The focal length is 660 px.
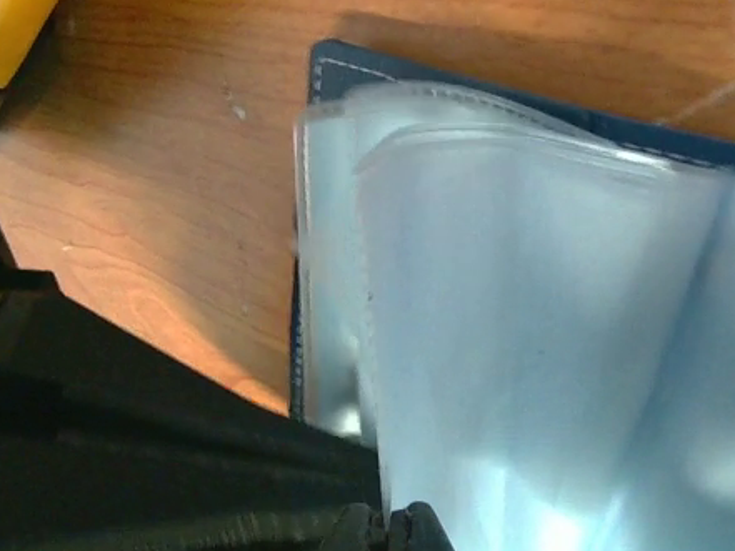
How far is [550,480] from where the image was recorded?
109 millimetres

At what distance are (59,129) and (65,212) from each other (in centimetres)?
3.1

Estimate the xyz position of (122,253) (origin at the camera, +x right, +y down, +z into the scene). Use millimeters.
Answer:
(-82, -7, 221)

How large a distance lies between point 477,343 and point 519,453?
0.021 metres

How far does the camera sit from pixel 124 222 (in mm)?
215

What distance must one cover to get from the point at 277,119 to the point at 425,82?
45mm

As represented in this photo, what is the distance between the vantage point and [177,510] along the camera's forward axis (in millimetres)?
102

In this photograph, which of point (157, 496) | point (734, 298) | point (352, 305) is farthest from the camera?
point (352, 305)

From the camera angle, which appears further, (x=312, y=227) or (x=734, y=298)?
(x=312, y=227)

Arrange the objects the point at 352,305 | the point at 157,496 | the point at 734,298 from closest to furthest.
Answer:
the point at 734,298 < the point at 157,496 < the point at 352,305

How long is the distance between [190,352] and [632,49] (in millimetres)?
155

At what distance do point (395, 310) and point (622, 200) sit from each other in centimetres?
5.1

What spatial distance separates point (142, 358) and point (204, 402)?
0.014 meters

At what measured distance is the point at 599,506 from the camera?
0.103 m

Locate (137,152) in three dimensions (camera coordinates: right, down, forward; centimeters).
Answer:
(-6.8, -3.6, 19.7)

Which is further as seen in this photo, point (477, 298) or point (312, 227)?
point (312, 227)

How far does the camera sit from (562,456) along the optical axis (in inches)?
4.20

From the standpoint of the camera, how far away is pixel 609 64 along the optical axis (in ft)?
0.299

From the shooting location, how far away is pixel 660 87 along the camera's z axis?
0.285 ft

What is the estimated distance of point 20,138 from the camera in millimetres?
267

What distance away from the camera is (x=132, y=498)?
0.330 feet

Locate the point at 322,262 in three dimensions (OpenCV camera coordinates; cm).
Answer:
(-1.0, -0.3, 14.1)

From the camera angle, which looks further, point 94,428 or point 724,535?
point 94,428
